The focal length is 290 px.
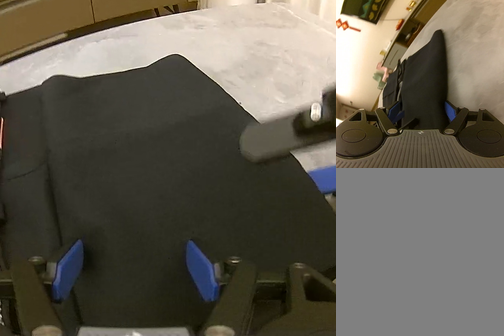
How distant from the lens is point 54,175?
0.634 feet

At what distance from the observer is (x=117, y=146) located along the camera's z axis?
0.21 meters

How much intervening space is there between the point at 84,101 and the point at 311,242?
0.713 ft

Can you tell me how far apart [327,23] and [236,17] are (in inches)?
10.19

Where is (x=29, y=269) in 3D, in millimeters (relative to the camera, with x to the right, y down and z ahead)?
(-47, 35, 86)

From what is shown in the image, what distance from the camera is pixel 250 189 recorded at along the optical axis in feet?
0.59

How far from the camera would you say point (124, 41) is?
0.40 metres

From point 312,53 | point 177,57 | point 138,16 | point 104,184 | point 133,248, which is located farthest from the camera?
point 138,16

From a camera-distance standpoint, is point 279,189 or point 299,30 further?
point 299,30

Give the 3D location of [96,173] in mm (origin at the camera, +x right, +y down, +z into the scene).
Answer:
(-48, 3, 191)

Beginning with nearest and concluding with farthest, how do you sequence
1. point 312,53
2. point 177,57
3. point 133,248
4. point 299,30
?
1. point 133,248
2. point 177,57
3. point 312,53
4. point 299,30

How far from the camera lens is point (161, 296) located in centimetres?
13.6

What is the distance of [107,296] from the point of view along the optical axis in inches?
5.42

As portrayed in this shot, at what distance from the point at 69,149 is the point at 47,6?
1.22m

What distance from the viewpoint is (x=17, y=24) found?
41.31 inches

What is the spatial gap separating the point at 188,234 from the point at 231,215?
2.9cm

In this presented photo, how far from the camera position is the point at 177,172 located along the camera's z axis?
193 millimetres

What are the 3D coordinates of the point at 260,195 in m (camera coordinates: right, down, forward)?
(0.059, 0.017, 0.177)

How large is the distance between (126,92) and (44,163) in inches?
4.12

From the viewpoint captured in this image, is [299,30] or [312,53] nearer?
[312,53]

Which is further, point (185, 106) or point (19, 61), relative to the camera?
point (19, 61)

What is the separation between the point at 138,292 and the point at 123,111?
0.15m

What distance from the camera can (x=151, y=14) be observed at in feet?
4.91
